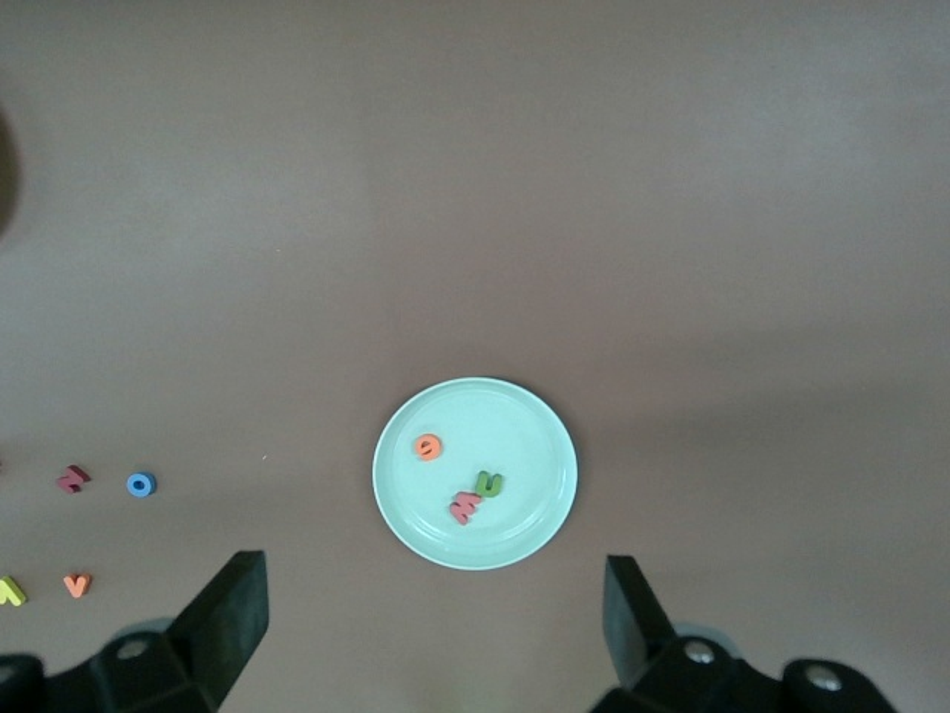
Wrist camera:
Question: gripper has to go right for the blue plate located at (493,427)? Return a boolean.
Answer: True

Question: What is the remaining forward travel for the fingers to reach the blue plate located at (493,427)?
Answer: 399 millimeters.

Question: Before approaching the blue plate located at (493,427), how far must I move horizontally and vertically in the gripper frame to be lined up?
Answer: Right 29 millimeters, down 54 millimeters.

